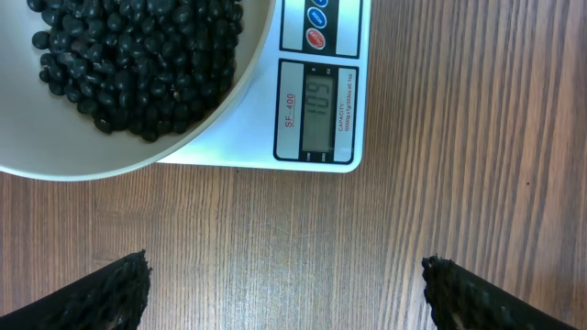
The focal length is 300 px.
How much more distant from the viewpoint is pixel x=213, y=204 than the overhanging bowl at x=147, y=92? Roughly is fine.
about 2in
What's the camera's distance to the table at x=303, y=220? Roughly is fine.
about 9in
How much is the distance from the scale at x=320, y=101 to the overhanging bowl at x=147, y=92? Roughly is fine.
about 4in
